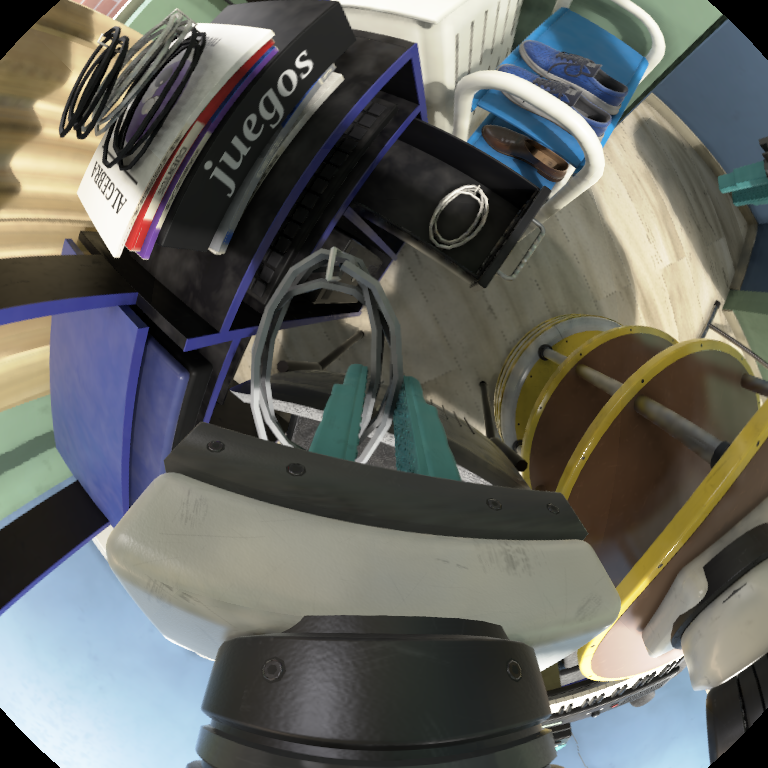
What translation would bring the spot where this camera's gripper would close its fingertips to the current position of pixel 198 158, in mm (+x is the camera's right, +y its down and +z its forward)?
(-175, -218, 8)

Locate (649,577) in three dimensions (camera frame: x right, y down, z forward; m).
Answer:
(0.248, 0.181, 0.162)

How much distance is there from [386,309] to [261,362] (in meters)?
0.09

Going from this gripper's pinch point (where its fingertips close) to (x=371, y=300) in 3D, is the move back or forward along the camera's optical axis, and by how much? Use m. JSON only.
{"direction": "back", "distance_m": 0.028}

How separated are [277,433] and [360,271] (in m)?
0.12

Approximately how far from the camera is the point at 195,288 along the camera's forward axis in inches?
13.30

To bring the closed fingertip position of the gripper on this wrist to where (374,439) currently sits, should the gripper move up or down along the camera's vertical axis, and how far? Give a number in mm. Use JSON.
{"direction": "down", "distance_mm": 31}

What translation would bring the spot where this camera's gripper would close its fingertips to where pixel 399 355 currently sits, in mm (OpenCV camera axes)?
(10, -18, -24)

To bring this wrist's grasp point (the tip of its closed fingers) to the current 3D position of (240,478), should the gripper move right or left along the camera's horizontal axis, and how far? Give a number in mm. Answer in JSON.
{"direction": "left", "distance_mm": 29}

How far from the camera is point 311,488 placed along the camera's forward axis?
0.06 metres

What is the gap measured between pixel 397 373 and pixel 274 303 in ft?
0.26

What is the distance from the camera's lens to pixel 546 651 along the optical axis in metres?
0.04

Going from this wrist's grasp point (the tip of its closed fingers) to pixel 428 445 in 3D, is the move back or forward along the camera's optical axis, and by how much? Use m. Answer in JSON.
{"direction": "back", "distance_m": 0.074}

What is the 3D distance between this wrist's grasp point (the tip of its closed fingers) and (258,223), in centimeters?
26.8

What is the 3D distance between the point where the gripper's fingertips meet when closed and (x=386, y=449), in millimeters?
484

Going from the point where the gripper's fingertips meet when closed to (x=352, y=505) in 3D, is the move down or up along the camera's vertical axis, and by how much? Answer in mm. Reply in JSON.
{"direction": "down", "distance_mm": 23}

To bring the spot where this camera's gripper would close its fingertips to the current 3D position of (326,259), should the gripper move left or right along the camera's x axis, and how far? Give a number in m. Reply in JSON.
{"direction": "left", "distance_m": 0.031}

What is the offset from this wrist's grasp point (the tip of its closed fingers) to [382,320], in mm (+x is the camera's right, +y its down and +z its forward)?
(1, -38, -18)

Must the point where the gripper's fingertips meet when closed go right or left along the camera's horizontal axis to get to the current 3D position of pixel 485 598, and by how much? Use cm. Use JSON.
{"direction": "right", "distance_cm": 2.0}

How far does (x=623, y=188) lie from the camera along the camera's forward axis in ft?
2.38
